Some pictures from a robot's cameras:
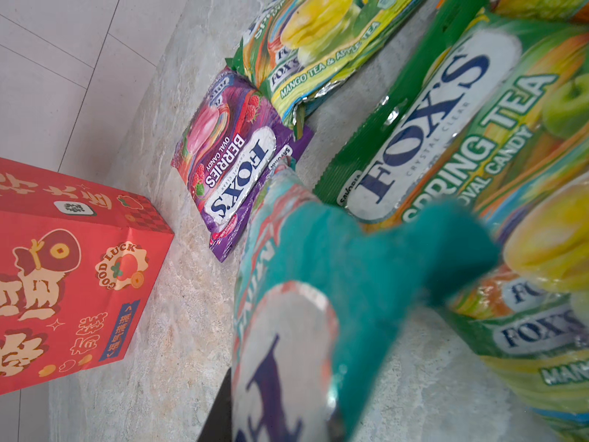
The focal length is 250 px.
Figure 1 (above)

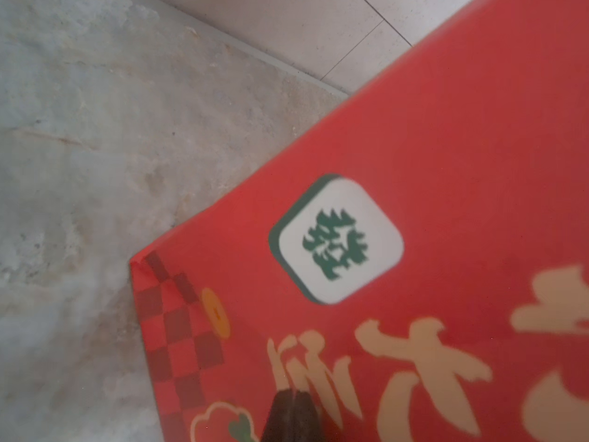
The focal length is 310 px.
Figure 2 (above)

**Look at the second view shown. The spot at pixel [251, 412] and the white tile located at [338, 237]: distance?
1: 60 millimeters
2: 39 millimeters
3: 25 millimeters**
1: 60 millimeters

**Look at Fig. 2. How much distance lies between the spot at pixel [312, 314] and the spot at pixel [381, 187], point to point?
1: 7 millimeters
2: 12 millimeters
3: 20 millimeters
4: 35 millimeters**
4: 35 millimeters

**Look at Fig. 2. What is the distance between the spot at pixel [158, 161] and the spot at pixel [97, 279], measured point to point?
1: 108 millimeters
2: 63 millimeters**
2: 63 millimeters

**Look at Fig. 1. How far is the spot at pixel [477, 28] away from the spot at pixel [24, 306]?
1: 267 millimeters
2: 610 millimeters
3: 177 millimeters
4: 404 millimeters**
4: 404 millimeters

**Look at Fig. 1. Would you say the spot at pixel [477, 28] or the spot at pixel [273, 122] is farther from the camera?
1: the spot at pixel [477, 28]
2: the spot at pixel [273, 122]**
2: the spot at pixel [273, 122]

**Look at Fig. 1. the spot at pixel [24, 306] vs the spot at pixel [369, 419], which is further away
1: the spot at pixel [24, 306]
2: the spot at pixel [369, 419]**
1: the spot at pixel [24, 306]

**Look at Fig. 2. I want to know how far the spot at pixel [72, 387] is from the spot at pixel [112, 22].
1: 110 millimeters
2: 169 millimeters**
2: 169 millimeters

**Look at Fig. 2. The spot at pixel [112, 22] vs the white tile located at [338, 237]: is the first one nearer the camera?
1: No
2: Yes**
1: No

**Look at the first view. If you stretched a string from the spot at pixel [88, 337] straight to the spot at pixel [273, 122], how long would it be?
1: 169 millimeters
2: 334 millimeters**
2: 334 millimeters

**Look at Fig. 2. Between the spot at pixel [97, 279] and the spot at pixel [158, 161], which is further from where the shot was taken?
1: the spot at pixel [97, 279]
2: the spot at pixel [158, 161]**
2: the spot at pixel [158, 161]

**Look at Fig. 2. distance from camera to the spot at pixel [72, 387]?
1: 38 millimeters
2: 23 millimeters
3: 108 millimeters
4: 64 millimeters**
3: 108 millimeters

